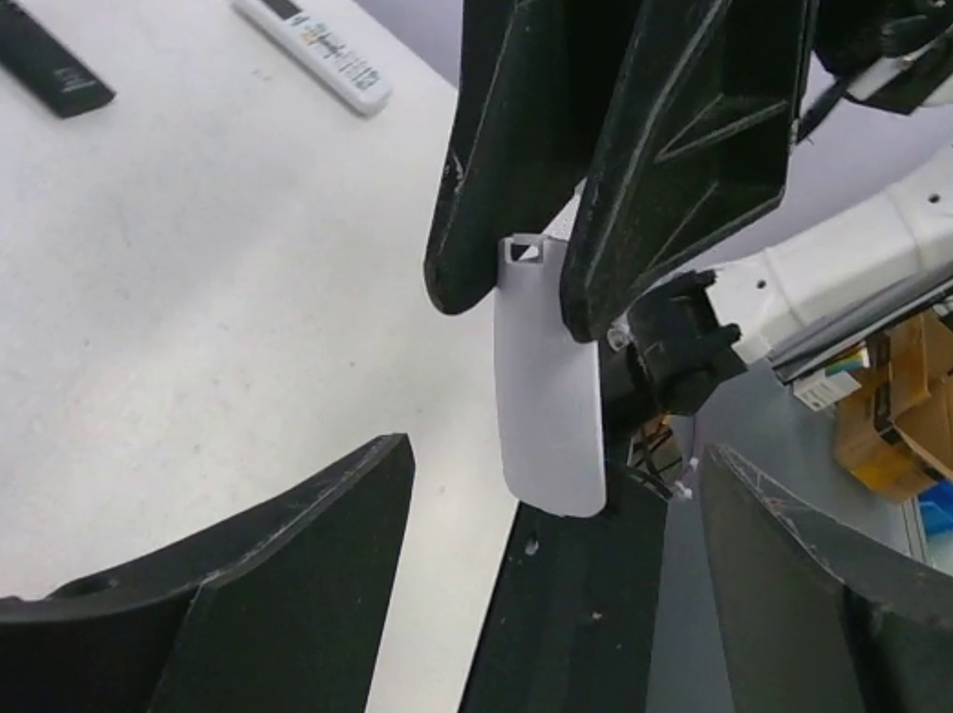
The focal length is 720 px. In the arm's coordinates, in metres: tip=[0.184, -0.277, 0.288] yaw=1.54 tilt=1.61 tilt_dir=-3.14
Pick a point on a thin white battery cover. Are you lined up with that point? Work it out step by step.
Thin white battery cover: pixel (549, 384)
Spot straight below the gripper: (551, 456)
Offset right in the image ≈ -0.007 m
Offset up in the image ≈ 0.010 m
Image right, in the arm's axes = (cos(yaw), sin(yaw)) = (cos(1.54), sin(1.54)) = (0.031, 1.000)
Image up, in the arm's axes = (-sin(yaw), cos(yaw)) = (-1.000, 0.031)
Move = offset right · image right + offset up · image up = -0.007 · (0.031, 1.000) + 0.010 · (-1.000, 0.031) = (-0.010, -0.007) m
Goal = tip + move = (0.184, -0.277) + (-0.010, -0.007) = (0.174, -0.284) m
Distance to move = √((-0.010)² + (-0.007)²) = 0.012 m
Lined up (within 0.02 m)? 0.012 < 0.02, so yes
